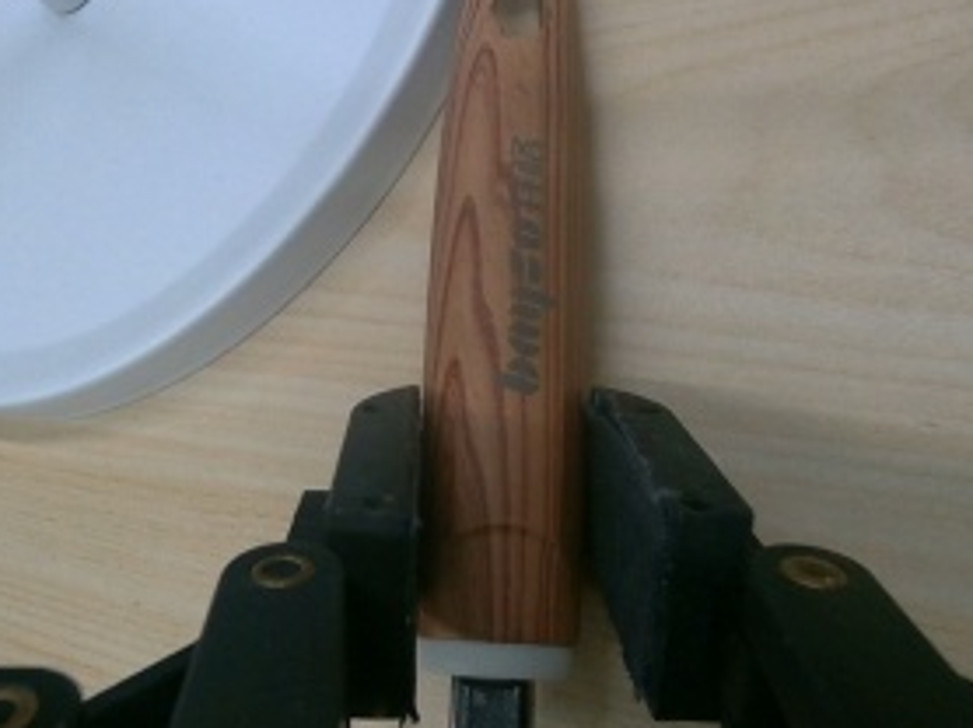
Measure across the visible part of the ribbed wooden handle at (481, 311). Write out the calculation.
True size ≈ 1.8 cm
Endpoints: (429, 311), (576, 313)
Size in pixels = sqrt((576 - 429)^2 + (313 - 311)^2) = 147 px
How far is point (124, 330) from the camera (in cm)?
14.6
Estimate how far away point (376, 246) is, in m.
0.14
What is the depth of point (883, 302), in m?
0.10
